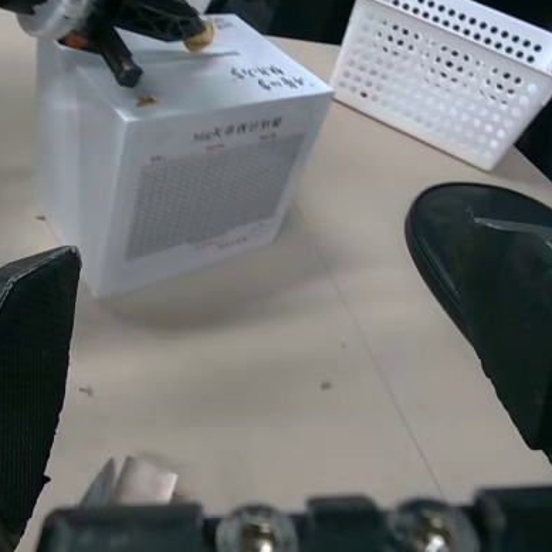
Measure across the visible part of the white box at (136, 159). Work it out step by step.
Physical size ≈ 20.2 cm
Opposite edges: (35, 174), (316, 133)
Size in pixels = √((316 − 35)² + (174 − 133)²) = 284 px
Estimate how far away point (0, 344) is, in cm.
7.0
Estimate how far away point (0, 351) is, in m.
0.069
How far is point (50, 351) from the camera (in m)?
0.085
